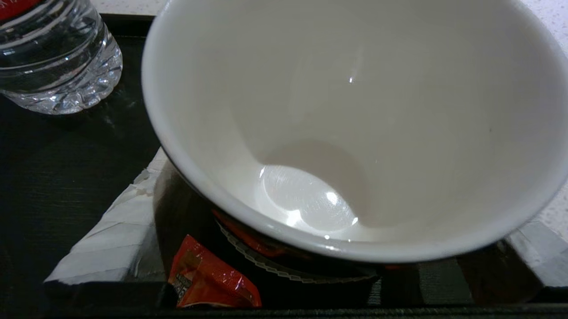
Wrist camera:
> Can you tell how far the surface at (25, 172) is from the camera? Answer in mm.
152 millimeters.
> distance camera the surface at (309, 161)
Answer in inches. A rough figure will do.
5 inches.
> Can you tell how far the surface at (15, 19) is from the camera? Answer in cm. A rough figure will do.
11 centimeters.
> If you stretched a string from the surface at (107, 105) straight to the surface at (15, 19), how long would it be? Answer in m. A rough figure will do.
0.06 meters.
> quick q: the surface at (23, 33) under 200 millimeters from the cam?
Yes.
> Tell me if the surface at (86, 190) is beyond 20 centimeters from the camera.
No.
